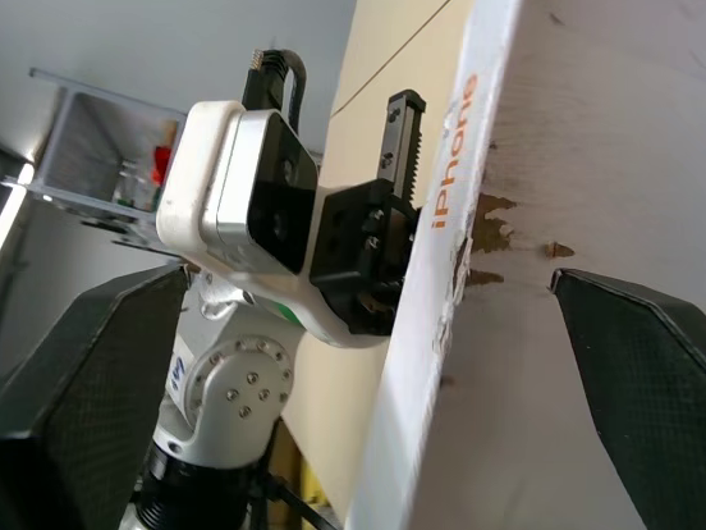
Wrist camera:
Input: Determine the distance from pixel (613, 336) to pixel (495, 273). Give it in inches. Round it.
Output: Around 1 inch
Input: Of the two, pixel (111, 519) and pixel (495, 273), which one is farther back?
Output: Pixel (495, 273)
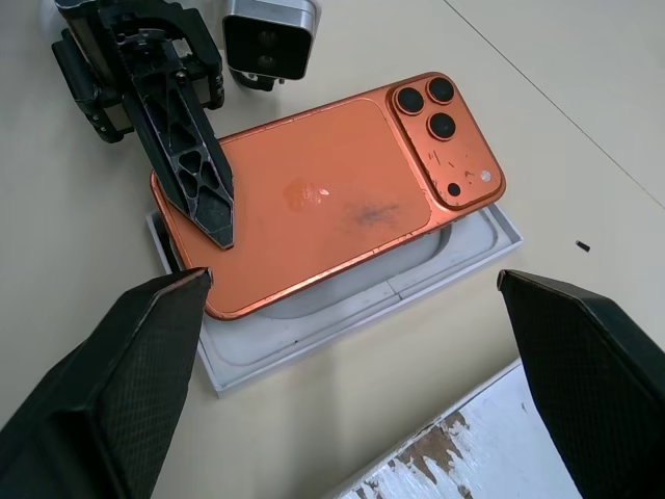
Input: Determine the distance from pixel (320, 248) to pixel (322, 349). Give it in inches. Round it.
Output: Around 2 inches
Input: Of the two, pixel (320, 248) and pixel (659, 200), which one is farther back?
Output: Pixel (659, 200)
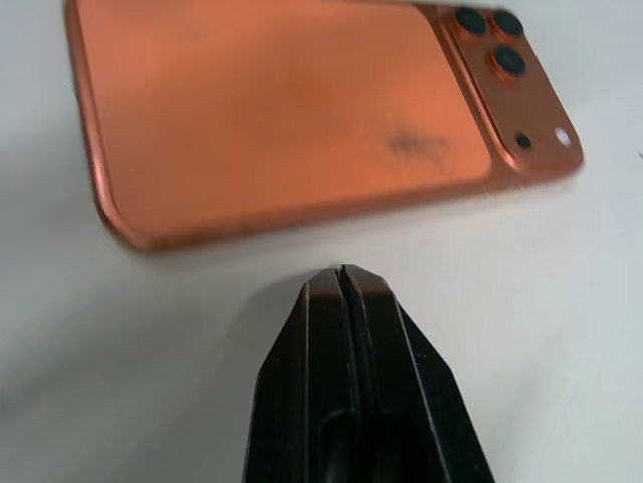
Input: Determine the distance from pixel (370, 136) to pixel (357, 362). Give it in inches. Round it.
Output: Around 3 inches
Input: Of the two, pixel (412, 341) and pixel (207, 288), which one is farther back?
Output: Pixel (207, 288)
